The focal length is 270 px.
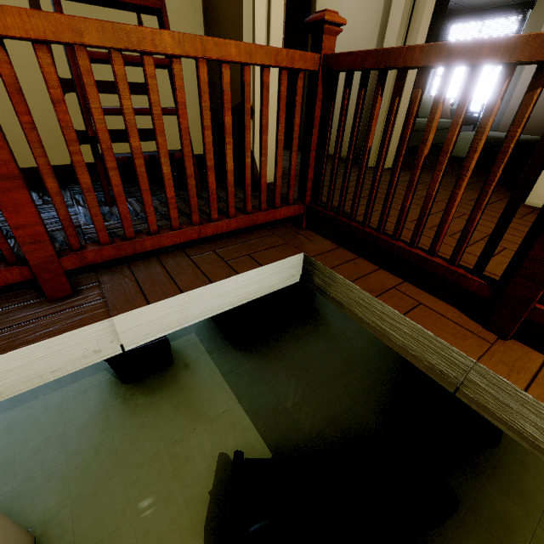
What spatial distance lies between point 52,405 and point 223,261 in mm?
4139

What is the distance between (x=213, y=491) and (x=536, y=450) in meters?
3.25

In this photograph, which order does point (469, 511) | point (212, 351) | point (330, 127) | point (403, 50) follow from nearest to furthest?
point (403, 50)
point (330, 127)
point (469, 511)
point (212, 351)

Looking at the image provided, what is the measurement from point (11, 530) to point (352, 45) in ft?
20.3

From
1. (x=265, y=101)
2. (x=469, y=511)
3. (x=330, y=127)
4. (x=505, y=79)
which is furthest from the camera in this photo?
(x=469, y=511)

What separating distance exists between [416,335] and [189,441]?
3459 mm

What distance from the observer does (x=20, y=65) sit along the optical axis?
1.96m

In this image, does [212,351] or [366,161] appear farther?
[212,351]

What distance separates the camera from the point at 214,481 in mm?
3139

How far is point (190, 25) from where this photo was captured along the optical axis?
7.93 ft

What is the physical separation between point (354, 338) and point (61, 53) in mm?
5237

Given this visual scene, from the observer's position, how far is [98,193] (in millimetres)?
2297

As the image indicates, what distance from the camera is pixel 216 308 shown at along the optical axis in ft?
4.52

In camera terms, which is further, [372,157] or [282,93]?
[372,157]

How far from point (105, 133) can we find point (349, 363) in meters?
4.58

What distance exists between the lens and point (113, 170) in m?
1.08

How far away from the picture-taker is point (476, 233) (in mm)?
1901

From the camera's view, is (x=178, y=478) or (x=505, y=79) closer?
(x=505, y=79)

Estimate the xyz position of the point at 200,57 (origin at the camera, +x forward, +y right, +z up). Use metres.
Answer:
(1.06, -0.28, 0.83)

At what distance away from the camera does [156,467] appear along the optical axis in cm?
323

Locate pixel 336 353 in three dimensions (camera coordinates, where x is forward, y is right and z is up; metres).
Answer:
(4.78, 1.13, -1.43)

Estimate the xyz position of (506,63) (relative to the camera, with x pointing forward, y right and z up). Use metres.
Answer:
(0.84, 0.72, 0.64)

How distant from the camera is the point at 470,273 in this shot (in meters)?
1.11
